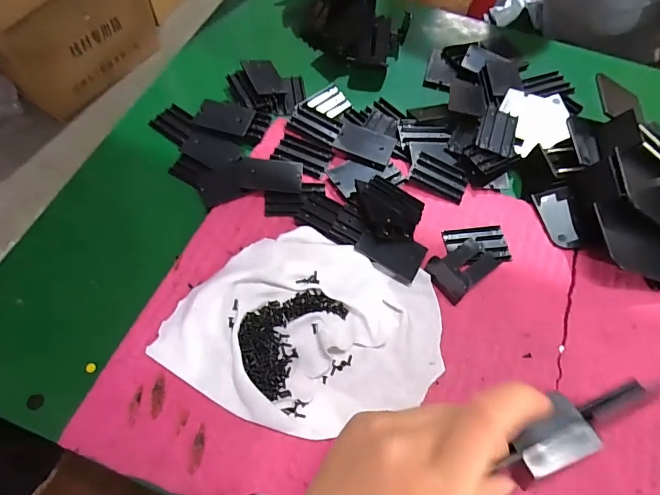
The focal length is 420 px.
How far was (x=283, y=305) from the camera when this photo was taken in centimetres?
33.4

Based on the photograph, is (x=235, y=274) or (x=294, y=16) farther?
(x=294, y=16)

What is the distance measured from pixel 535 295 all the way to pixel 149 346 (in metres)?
0.314

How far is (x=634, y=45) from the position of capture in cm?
63.8

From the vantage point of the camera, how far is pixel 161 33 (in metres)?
1.628

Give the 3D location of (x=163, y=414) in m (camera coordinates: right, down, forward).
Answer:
(-0.118, 0.119, 0.297)

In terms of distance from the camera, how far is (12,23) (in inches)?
41.49

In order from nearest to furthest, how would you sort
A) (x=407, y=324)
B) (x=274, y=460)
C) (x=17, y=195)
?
1. (x=274, y=460)
2. (x=407, y=324)
3. (x=17, y=195)

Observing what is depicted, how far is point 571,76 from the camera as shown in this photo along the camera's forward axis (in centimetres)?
49.6

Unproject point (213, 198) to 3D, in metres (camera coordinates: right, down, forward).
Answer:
(-0.105, -0.044, 0.377)

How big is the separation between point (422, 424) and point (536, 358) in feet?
0.602

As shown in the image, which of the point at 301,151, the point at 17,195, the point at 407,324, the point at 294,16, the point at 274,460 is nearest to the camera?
the point at 274,460

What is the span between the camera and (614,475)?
294mm

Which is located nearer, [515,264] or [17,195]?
[515,264]

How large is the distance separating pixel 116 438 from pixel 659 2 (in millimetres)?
807

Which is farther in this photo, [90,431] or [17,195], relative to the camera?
[17,195]

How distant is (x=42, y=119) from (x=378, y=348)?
5.038 feet

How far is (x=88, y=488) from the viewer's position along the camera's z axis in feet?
2.022

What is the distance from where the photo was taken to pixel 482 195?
396 mm

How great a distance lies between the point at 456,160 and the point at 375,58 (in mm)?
158

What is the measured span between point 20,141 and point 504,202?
153.5 centimetres

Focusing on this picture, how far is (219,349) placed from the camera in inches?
12.29

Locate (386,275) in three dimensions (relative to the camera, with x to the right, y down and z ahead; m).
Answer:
(0.047, 0.023, 0.346)
